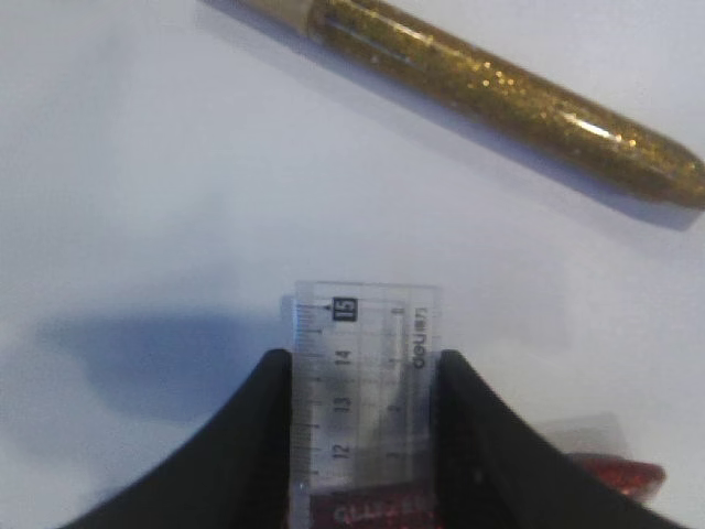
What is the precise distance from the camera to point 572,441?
127mm

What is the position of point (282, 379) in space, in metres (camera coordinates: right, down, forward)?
(-0.013, 0.025, 0.104)

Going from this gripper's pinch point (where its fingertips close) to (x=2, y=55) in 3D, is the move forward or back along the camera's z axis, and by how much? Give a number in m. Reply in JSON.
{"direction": "forward", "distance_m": 0.019}

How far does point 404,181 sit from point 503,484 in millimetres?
76

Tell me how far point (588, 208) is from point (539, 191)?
12 millimetres

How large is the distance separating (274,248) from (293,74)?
0.043 m

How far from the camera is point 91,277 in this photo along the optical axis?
13.7 cm

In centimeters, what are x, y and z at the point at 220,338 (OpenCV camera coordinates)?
(-3.3, 2.3, 13.4)

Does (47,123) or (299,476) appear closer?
(299,476)

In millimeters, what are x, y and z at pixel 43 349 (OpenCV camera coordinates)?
(-78, 26, 138)

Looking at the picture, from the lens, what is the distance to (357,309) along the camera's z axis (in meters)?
0.111

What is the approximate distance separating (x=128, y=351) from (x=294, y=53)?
0.277ft

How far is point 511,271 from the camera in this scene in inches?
5.06

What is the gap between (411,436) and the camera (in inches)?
4.47

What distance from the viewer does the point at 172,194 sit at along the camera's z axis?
0.444ft

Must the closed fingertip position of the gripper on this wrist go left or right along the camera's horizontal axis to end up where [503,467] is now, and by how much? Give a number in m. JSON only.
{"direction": "right", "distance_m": 0.018}

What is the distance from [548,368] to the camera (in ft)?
0.419

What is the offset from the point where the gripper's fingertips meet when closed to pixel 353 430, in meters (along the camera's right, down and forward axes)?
(-0.002, 0.007, -0.007)

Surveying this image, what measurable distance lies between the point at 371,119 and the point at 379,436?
0.073 metres

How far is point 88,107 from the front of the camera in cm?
13.7

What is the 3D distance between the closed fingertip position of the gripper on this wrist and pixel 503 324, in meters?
0.037

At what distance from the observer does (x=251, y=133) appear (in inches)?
5.27
